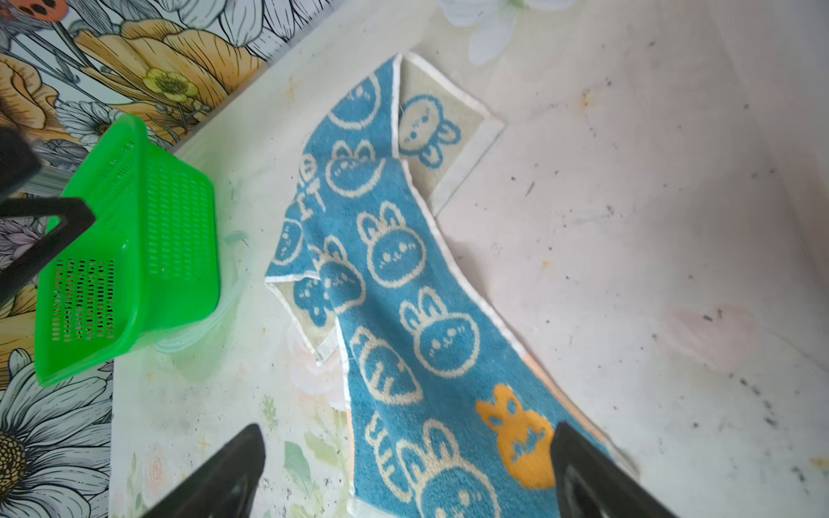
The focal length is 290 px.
Query: Tell me the sideways distance I'd have to cover to line up with the green basket at [171, 215]. I need it in centimeters.
Result: 27.2cm to the left or so.
